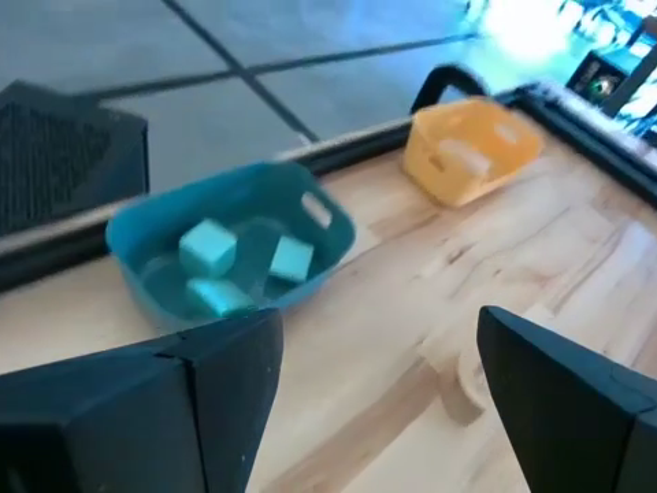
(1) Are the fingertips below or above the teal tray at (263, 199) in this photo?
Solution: below
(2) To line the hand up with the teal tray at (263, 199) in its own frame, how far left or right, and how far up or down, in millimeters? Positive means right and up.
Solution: (-74, -30)
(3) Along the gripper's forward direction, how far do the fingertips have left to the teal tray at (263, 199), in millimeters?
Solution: 264
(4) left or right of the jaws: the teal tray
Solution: left
